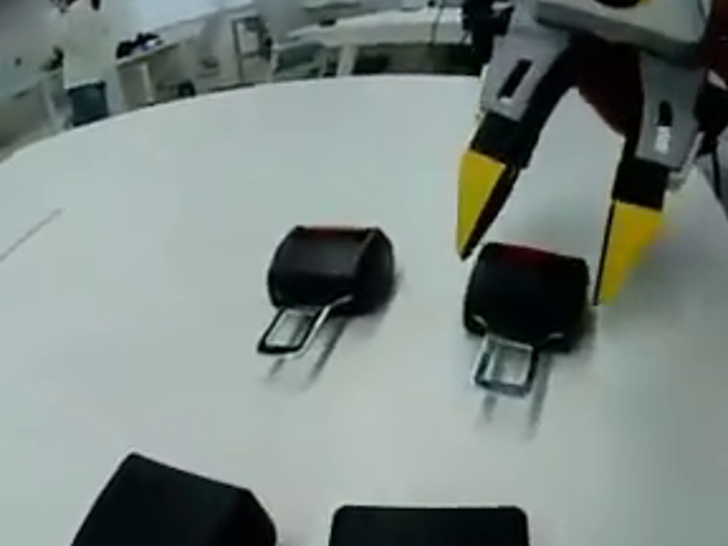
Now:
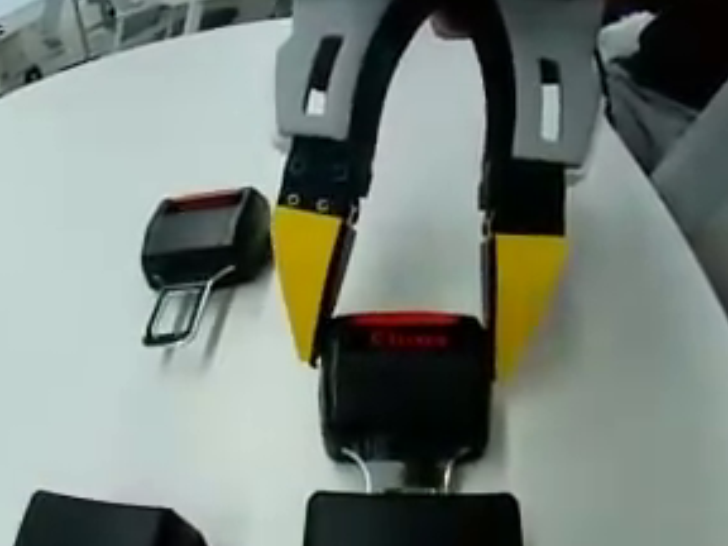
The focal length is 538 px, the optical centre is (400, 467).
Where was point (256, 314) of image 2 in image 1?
[367, 339]
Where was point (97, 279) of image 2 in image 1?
[224, 287]
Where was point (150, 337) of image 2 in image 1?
[264, 346]
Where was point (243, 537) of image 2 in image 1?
[311, 530]
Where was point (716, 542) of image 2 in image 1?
out of view
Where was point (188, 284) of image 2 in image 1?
[306, 307]
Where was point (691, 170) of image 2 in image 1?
out of view
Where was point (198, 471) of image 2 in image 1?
[284, 471]
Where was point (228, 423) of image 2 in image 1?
[321, 433]
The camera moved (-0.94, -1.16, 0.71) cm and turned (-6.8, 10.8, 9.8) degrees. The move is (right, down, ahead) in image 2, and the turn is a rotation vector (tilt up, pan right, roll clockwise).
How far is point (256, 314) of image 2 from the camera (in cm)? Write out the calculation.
Match in image 1: (367, 339)
Lens distortion: too large to triangulate
Depth ≈ 20.5 cm
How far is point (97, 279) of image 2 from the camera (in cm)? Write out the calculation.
Match in image 1: (224, 287)
Lens distortion: too large to triangulate
Depth ≈ 22.2 cm
